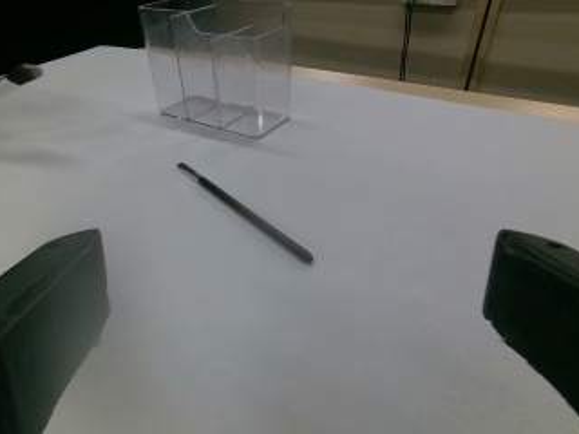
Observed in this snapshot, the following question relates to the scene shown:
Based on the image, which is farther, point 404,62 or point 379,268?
point 404,62

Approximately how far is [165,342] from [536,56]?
147.9 cm

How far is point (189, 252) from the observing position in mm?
229

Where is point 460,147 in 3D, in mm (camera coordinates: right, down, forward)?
(138, -57, 330)

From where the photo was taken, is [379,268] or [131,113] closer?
[379,268]

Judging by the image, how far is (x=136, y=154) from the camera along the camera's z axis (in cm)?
32.6

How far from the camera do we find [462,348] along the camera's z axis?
7.04 inches

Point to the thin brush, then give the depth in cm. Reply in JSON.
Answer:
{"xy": [243, 212], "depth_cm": 25.6}

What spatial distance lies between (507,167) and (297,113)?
0.19 meters

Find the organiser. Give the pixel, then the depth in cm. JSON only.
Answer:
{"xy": [221, 62], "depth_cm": 31.7}

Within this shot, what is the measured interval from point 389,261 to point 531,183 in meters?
0.14

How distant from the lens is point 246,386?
6.42 inches

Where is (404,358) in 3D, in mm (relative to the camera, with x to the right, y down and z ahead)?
(49, 62, 174)

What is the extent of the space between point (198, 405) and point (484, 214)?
8.04 inches

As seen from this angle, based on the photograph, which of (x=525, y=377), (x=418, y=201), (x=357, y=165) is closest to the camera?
(x=525, y=377)

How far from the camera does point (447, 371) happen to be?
0.557 feet

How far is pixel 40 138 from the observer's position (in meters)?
0.35

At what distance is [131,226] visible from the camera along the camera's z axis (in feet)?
0.81

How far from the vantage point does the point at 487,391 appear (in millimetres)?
163
